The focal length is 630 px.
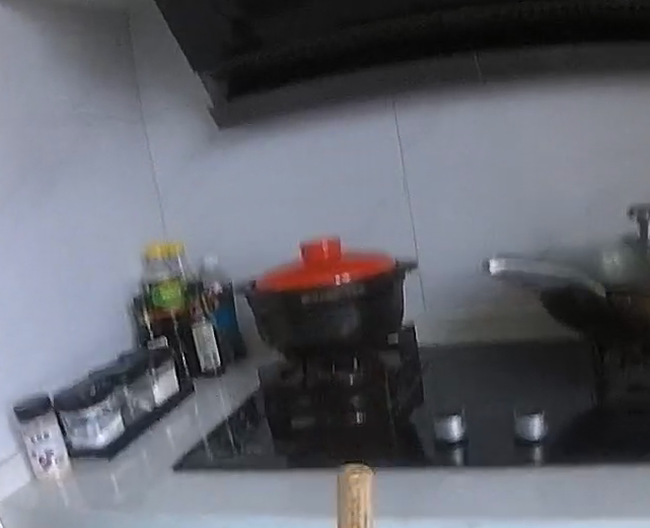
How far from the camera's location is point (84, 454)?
2.619 ft

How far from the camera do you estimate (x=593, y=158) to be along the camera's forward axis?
953mm

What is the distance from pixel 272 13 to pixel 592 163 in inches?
21.71

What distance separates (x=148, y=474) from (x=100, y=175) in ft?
1.850

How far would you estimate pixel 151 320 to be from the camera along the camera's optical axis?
1058mm

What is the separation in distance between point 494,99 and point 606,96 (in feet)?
0.608

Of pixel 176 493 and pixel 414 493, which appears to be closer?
pixel 414 493

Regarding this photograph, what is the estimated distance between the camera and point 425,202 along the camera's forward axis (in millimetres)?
1059

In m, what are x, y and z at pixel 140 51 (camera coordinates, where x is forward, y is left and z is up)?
(1.172, 0.361, 0.446)

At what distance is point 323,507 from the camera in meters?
0.568

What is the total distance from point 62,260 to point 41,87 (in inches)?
11.52

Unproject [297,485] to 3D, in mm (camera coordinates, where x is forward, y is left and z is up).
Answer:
(622, 30, -230)

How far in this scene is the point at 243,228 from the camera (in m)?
1.168

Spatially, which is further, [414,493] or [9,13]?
[9,13]

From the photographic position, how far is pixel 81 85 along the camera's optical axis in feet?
3.354

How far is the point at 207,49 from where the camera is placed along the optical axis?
0.964 metres

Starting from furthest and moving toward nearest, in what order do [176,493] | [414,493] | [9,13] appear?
[9,13], [176,493], [414,493]

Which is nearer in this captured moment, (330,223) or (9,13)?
(9,13)

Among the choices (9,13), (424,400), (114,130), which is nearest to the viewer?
(424,400)

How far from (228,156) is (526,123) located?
53.2 centimetres

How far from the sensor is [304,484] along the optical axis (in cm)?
61.9

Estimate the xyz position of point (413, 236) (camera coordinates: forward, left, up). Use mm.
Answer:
(1074, -150, 51)

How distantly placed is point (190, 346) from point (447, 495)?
2.109 feet
